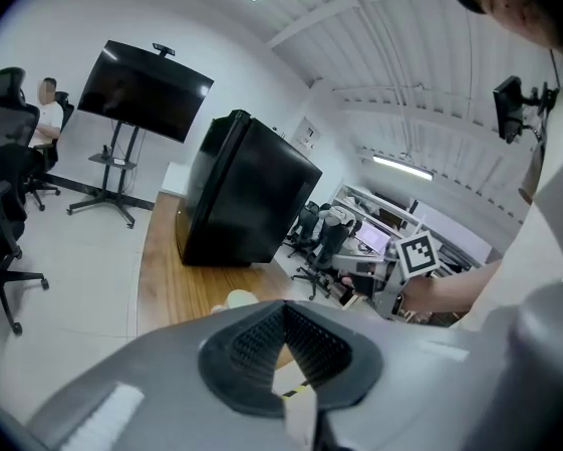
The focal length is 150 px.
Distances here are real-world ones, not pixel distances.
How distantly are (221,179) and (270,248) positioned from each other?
35.9 centimetres

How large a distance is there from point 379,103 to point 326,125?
93.9 centimetres

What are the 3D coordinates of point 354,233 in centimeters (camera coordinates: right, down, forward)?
(103.6, 11.2, 202.7)

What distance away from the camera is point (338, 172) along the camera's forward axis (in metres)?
3.19

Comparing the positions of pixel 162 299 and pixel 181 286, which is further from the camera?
pixel 181 286

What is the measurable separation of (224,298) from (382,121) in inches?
126.24

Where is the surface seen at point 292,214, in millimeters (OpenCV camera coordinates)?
(44, -44, 599)

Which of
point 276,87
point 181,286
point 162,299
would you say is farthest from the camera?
point 276,87

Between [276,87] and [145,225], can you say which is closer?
[145,225]

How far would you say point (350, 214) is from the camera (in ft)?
5.49

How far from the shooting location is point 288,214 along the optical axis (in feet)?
1.93

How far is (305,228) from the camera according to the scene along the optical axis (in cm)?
278.9

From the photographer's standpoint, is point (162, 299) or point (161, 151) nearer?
point (162, 299)

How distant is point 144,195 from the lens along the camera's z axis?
1.48 meters

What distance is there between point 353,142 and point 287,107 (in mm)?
1939

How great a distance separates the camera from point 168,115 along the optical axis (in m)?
1.03

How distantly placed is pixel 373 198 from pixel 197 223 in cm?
394.2

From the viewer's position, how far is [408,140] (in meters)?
1.87

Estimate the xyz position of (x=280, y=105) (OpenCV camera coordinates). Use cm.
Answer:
(-1.1, -165.4, 179.1)

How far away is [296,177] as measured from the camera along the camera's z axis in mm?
511

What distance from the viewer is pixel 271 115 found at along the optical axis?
1.80 meters

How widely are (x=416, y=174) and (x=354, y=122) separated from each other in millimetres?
1540

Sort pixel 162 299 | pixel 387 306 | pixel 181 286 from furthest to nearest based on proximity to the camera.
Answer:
pixel 181 286 → pixel 162 299 → pixel 387 306
